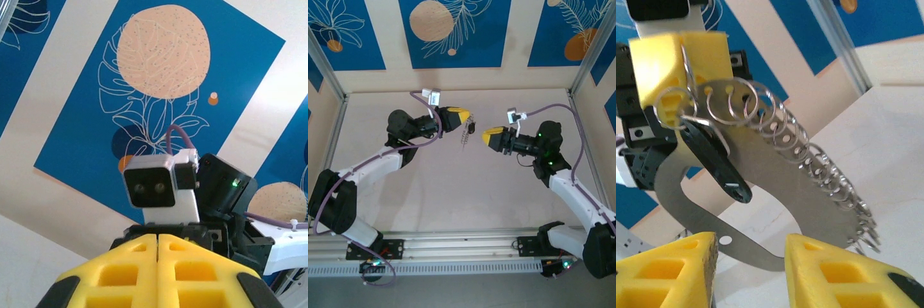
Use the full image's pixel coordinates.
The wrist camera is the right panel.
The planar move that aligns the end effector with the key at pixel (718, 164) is 1.5 cm left and 1.6 cm up.
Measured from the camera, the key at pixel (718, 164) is 11.5 cm away.
